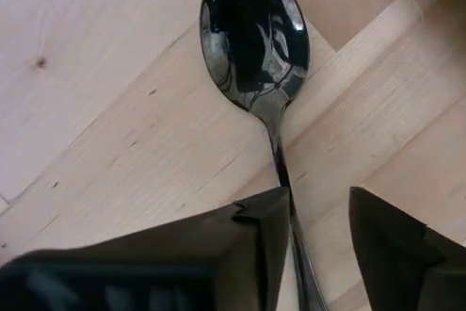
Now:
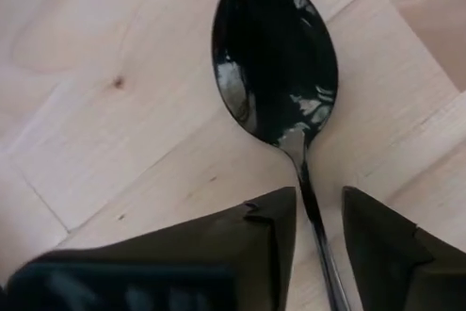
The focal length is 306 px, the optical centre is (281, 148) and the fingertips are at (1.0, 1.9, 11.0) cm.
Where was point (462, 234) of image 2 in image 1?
[351, 174]
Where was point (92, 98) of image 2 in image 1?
[18, 78]
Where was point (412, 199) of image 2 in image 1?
[307, 146]
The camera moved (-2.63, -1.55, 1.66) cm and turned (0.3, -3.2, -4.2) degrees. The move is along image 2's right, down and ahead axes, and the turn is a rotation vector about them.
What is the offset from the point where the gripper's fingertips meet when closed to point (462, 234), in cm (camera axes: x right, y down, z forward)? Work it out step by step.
In image 1: (351, 174)
Lens distortion: small
With the camera's turn undone = (351, 174) rotated by (-0.3, 3.2, 4.2) degrees = (367, 182)
Disparity in x = 367 - 462 = -95 px
Pixels from centre = 367 - 281 = 86 px
Depth = (focal length × move right - pixels from centre × move ahead) / disparity = (306 × (-2.63) - 86 × 1.66) / (-95) = (-804.78 - 142.76) / (-95) = -947.54 / (-95) = 10.0 cm
Right of the camera = (x - centre x) × depth / focal length = (462 - 281) × 10.0 / 306 = 5.9 cm
Down from the camera = (y - centre y) × depth / focal length = (234 - 148) × 10.0 / 306 = 2.8 cm
From the fingertips = (right, down, depth) - fingertips = (5.9, 2.8, 10.0) - (1.0, 1.9, 11.0) = (4.9, 0.9, -1.0) cm
Between the fingers? maybe
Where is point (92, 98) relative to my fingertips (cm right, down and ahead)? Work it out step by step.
In image 1: (18, 78)
Lens distortion: small
With the camera's turn undone = (18, 78) rotated by (-0.3, 3.2, 4.2) degrees = (52, 65)
Disparity in x = 52 - 92 = -40 px
Pixels from centre = 52 - 281 = -229 px
Depth = (focal length × move right - pixels from centre × move ahead) / disparity = (306 × (-2.63) - (-229) × 1.66) / (-40) = (-804.78 - (-380.14)) / (-40) = -424.64 / (-40) = 10.6 cm
Right of the camera = (x - centre x) × depth / focal length = (92 - 281) × 10.6 / 306 = -6.5 cm
Down from the camera = (y - centre y) × depth / focal length = (98 - 148) × 10.6 / 306 = -1.7 cm
From the fingertips = (right, down, depth) - fingertips = (-6.5, -1.7, 10.6) - (1.0, 1.9, 11.0) = (-7.5, -3.6, -0.4) cm
Between the fingers? no
